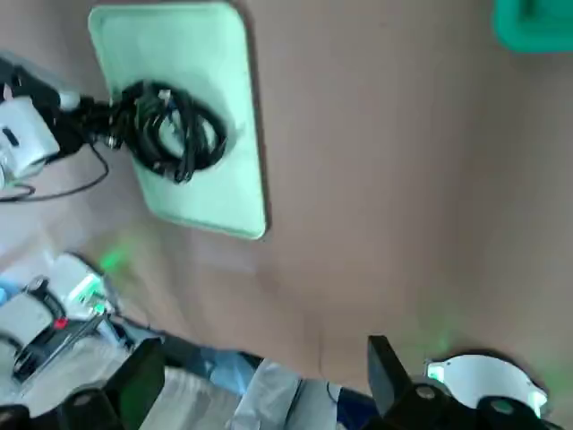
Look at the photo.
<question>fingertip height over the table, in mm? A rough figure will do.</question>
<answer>362 mm</answer>
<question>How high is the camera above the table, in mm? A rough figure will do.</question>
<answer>445 mm</answer>
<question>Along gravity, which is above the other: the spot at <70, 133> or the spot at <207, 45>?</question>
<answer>the spot at <70, 133></answer>
